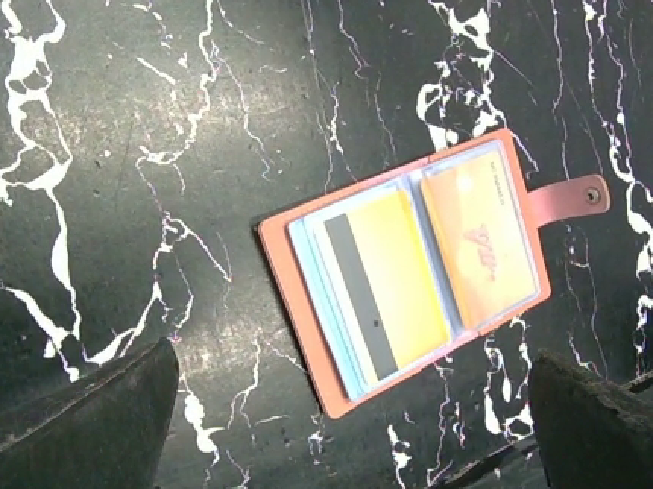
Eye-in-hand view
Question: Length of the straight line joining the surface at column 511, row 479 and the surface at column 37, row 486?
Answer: 32.6 cm

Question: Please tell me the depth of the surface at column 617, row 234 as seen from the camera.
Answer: 38.0 cm

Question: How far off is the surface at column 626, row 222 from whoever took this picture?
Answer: 38.3 cm

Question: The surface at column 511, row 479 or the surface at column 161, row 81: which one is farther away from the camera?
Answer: The surface at column 511, row 479

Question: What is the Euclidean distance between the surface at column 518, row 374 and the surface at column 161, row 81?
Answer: 25.2 cm

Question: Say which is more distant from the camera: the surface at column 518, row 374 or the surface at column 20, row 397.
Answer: The surface at column 518, row 374

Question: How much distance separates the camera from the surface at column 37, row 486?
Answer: 8.6 cm

